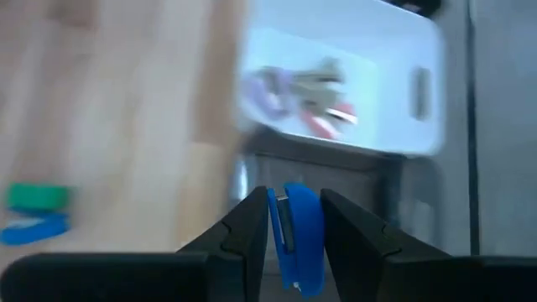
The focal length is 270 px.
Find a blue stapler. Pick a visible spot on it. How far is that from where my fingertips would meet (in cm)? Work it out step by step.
Where the fingertips would meet: pixel (295, 198), depth ≈ 10.9 cm
Blue stapler: pixel (299, 235), depth ≈ 9.3 cm
Ahead = object depth − fingertip depth = 9.3 − 10.9 = -1.6 cm
Right of the fingertips ≈ 0.0 cm
Down from the fingertips ≈ 1.0 cm
Total distance = √(ahead² + right² + down²) = √((-1.6)² + 0.0² + 1.0²) = 1.9 cm
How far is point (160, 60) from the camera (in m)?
0.260
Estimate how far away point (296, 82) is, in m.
0.300
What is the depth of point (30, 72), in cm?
22.4
